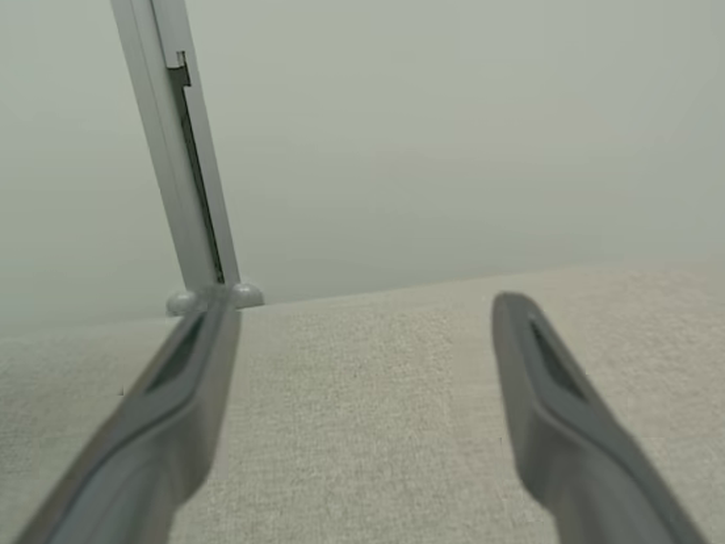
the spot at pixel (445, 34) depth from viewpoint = 61 cm
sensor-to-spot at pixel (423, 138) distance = 66 cm
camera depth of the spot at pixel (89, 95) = 63 cm
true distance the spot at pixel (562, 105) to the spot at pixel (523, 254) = 17 cm
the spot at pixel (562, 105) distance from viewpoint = 65 cm
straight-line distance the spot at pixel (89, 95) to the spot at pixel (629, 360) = 55 cm
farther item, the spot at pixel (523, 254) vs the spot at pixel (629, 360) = the spot at pixel (523, 254)
